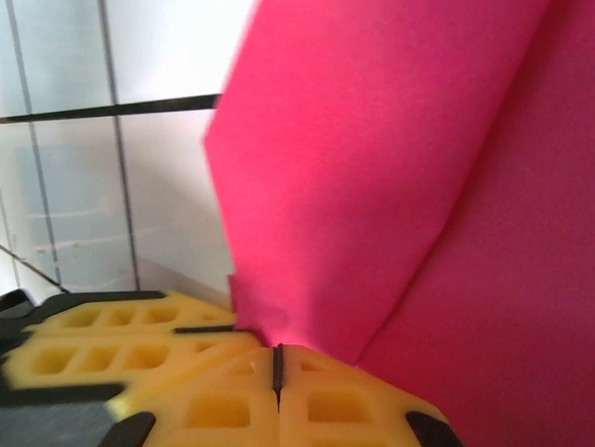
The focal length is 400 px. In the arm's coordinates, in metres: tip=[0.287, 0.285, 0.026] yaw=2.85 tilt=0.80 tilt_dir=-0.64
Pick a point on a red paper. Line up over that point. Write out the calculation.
Red paper: pixel (388, 98)
Going straight down, the gripper lands at: (310, 350)
Offset right in the picture ≈ 0.021 m
Offset up in the picture ≈ 0.059 m
Picture right, in the arm's axes = (cos(yaw), sin(yaw)) = (cos(2.85), sin(2.85)) = (-0.958, 0.287)
Picture up, in the arm's axes = (-sin(yaw), cos(yaw)) = (-0.287, -0.958)
Move = offset right · picture right + offset up · picture up = 0.021 · (-0.958, 0.287) + 0.059 · (-0.287, -0.958) = (-0.037, -0.050) m
Target = tip + move = (0.287, 0.285) + (-0.037, -0.050) = (0.250, 0.235) m
Length of the move = √((-0.037)² + (-0.050)²) = 0.062 m
Lined up before moving (within 0.02 m)? 0.062 ≥ 0.02, so no
